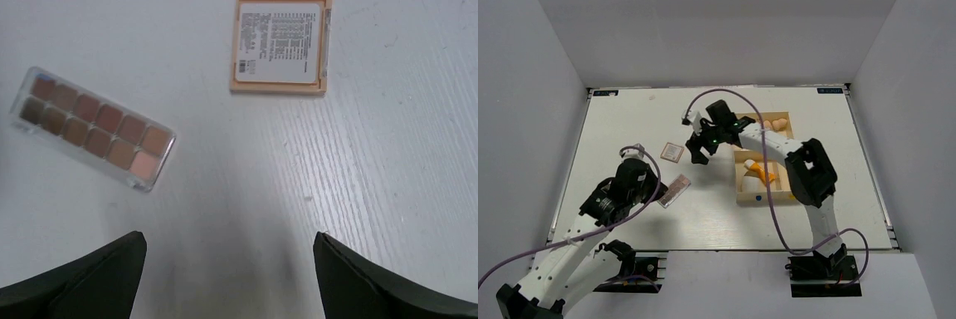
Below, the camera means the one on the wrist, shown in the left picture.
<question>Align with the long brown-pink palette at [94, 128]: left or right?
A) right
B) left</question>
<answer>B</answer>
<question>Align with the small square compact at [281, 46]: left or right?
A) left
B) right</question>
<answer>B</answer>
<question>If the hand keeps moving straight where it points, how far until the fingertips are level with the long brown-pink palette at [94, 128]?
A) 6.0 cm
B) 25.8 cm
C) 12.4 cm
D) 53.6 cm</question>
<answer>C</answer>
